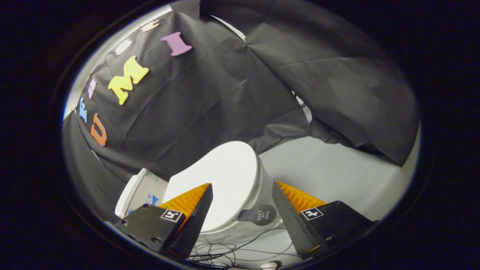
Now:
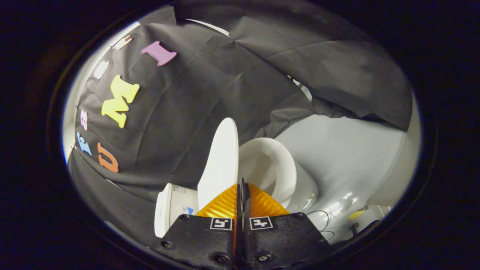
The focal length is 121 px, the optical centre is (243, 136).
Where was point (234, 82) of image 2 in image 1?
[236, 87]
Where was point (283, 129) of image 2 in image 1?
[274, 145]
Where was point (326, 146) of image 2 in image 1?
[311, 169]
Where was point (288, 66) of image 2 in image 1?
[293, 80]
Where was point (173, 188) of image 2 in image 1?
[146, 174]
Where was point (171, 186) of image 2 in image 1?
[145, 171]
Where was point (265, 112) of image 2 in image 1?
[260, 124]
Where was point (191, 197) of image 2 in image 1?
[160, 187]
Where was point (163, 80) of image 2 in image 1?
[171, 70]
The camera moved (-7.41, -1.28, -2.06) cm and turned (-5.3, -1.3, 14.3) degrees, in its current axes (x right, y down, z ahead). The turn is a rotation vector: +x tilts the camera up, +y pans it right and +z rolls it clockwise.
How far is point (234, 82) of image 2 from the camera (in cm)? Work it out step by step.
In image 1: (236, 87)
Lens distortion: too large to triangulate
Depth ≈ 84.6 cm
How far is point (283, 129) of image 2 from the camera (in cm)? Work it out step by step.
In image 1: (274, 145)
Lens distortion: small
With the camera's turn undone = (274, 145) rotated by (5.3, 1.3, -14.3) degrees = (277, 126)
Parallax in x = 277 - 283 = -6 px, too small to triangulate
Depth ≈ 111.0 cm
